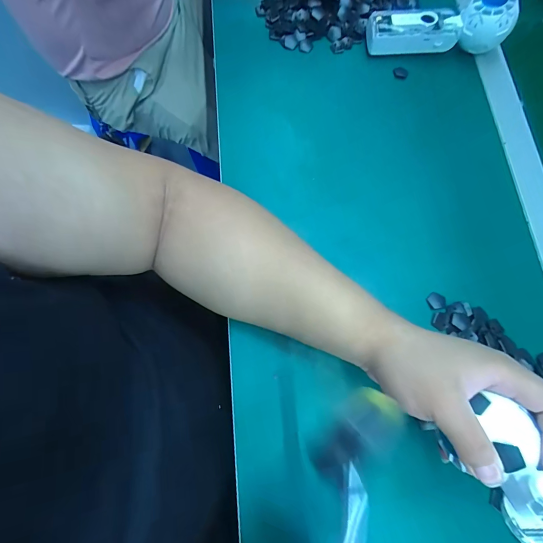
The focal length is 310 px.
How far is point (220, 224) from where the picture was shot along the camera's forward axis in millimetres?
263

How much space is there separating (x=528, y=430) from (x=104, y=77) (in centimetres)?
79.4

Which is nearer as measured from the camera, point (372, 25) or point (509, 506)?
point (509, 506)

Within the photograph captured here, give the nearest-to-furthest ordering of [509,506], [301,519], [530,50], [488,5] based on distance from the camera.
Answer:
[509,506] < [301,519] < [488,5] < [530,50]

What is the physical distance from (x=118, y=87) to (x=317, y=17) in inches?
16.49

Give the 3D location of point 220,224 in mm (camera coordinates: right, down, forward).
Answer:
(-44, -41, 263)

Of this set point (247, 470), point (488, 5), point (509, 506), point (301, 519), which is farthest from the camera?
point (488, 5)

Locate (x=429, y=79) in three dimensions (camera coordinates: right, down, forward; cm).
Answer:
(20.6, -25.0, 39.8)

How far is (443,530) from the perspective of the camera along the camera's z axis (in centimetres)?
27.5

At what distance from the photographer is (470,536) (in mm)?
273

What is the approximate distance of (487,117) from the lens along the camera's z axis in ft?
1.254

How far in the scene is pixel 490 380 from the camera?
0.210 meters

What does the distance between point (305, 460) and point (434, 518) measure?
0.406 ft

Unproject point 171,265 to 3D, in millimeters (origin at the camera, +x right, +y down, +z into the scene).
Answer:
(-89, -6, 272)

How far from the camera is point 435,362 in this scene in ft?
0.695

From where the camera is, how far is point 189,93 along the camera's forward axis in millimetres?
603

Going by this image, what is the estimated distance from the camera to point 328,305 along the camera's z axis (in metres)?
0.249

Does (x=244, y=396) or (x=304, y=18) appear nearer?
(x=244, y=396)

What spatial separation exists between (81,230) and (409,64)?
0.441 m

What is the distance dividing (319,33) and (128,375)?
1.562ft

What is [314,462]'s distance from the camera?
0.962ft

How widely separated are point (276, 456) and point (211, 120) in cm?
58.9

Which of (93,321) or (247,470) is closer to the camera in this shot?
(93,321)
